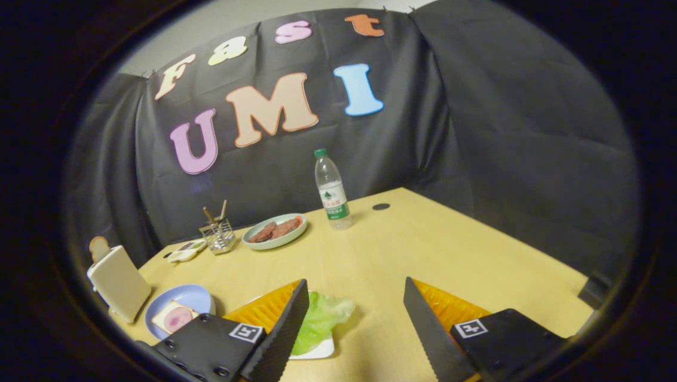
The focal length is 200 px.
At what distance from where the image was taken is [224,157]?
778 mm

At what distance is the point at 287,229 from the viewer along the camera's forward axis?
547 millimetres

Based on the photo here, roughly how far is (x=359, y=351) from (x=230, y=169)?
0.884m

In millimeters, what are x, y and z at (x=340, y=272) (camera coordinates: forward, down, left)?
(312, 161, 0)

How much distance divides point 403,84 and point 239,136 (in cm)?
77.9

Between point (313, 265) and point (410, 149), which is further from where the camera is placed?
point (410, 149)

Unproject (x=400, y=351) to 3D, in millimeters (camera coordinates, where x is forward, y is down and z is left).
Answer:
(127, 189, -59)

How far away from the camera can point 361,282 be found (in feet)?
0.893

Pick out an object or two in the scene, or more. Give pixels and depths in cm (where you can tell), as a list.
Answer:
- white tray [318, 351]: 13.9 cm
- small white dish [186, 251]
- wooden table [389, 246]: 35.7 cm
- cream toaster [118, 282]
- light green lettuce leaf [322, 318]: 18.2 cm
- pink ham round [175, 317]

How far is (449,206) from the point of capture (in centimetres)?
83.2

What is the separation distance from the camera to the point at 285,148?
0.806 m

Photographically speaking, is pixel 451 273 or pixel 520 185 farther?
pixel 520 185

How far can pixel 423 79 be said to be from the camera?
0.730 m

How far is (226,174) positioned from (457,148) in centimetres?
106.2

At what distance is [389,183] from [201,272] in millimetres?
800

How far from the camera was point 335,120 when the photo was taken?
806 millimetres

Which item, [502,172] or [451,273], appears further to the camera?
[502,172]

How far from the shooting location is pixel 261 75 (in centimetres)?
72.7
